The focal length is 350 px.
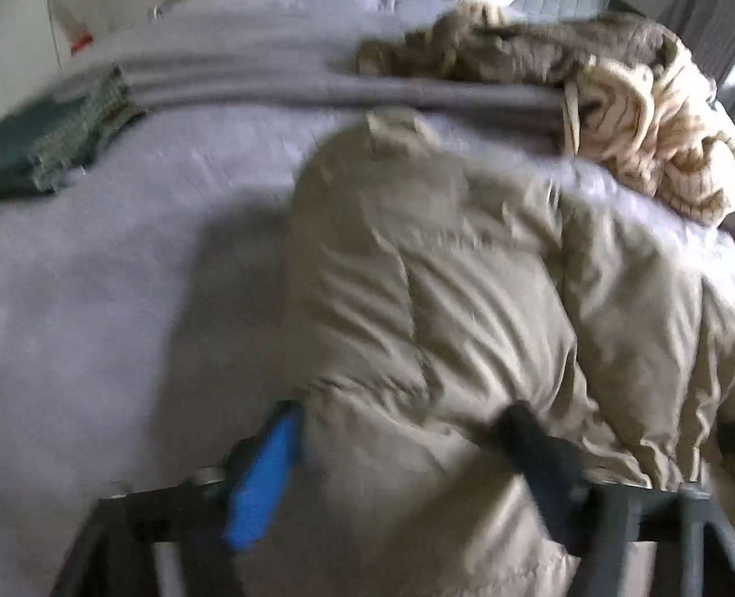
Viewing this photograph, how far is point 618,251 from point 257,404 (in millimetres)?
190

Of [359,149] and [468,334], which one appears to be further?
[359,149]

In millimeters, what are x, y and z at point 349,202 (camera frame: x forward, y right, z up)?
(144, -8, 40)

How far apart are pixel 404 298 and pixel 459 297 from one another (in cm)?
1.8

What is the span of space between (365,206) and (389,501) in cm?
10.7

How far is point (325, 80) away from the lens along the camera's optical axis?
13.94 inches

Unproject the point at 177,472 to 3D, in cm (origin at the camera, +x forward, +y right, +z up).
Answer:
(15.4, -10.6, -9.2)

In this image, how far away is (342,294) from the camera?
4.91 inches

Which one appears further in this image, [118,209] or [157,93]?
[157,93]

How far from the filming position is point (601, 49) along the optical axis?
27.7 cm

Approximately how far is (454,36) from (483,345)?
1.246ft

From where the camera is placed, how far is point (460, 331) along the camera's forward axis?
0.103m

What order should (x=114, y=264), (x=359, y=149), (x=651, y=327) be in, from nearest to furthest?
(x=651, y=327) < (x=359, y=149) < (x=114, y=264)

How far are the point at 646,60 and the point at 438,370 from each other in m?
0.530

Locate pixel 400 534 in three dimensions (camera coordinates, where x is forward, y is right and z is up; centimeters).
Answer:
(8.4, 0.8, -6.7)

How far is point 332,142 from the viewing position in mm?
171

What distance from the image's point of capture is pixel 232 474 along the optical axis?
2.84 inches

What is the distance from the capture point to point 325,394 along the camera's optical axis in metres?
0.110

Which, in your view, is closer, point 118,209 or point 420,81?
point 118,209

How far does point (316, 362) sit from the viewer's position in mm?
119

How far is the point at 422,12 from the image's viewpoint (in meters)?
0.768

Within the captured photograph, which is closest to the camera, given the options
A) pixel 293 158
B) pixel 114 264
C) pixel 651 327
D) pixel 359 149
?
pixel 651 327

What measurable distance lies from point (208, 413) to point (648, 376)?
0.209 metres
